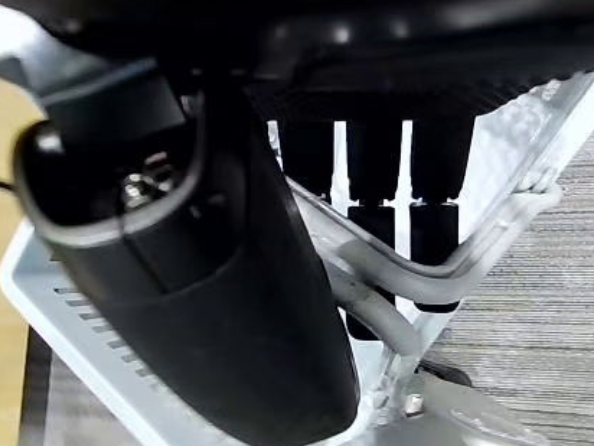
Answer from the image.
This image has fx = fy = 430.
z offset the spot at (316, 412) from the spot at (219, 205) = 2.9 centimetres
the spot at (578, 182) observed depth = 57.1 centimetres
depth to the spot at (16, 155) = 6.0 centimetres
